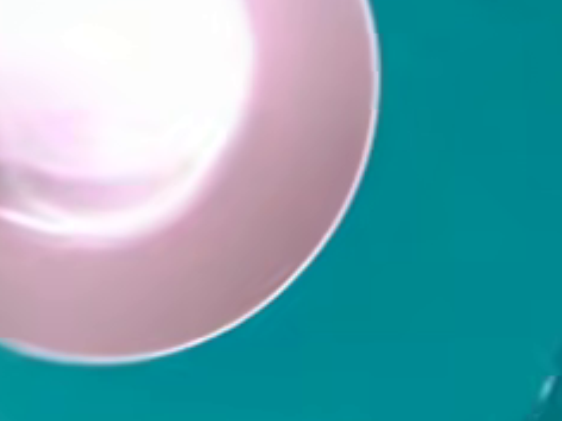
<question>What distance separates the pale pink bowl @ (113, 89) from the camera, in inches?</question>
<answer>8.0</answer>
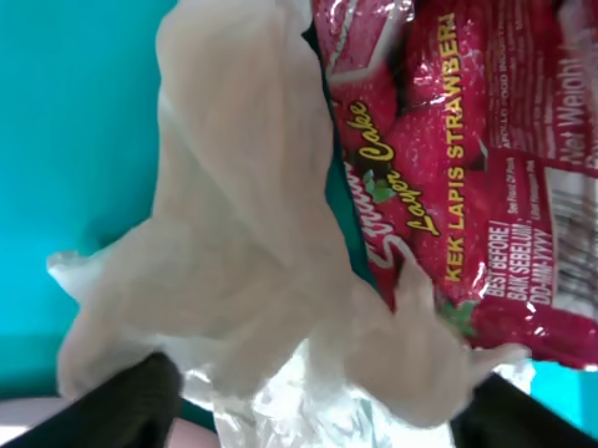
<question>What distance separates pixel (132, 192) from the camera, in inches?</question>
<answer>4.4</answer>
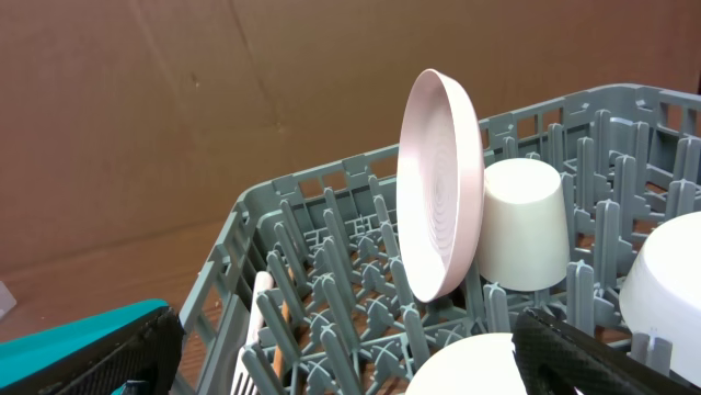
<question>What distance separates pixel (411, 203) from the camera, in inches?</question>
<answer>14.3</answer>
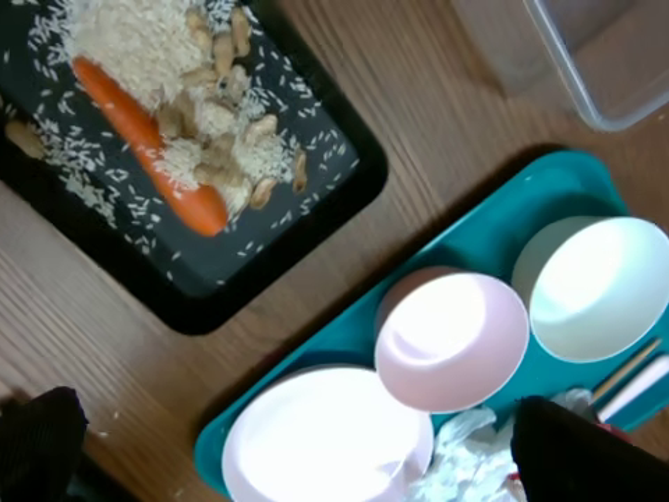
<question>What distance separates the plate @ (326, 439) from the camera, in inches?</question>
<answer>16.2</answer>
